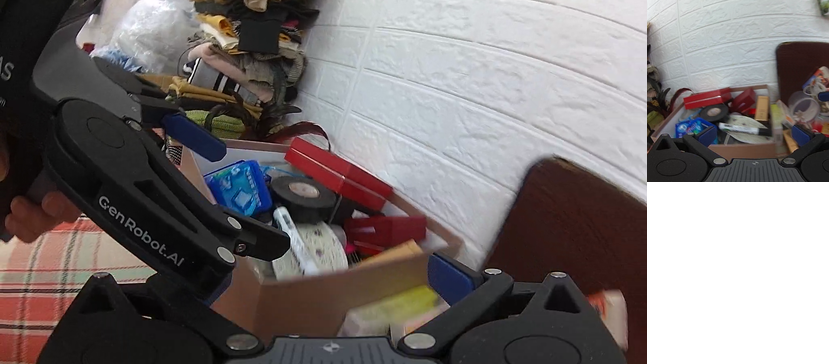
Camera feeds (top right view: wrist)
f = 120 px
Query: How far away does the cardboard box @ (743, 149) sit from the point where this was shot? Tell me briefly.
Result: The distance between the lens and the cardboard box @ (743, 149) is 0.176 m.
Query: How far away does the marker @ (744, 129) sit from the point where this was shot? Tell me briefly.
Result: The distance between the lens and the marker @ (744, 129) is 0.253 m.
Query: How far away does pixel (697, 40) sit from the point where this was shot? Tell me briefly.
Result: The distance between the lens and pixel (697, 40) is 0.374 m.
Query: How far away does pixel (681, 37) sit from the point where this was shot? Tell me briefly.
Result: The distance between the lens and pixel (681, 37) is 0.376 m.
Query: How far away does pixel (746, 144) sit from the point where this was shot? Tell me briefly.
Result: The distance between the lens and pixel (746, 144) is 0.174 m.
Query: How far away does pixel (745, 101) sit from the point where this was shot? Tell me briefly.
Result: The distance between the lens and pixel (745, 101) is 0.344 m.
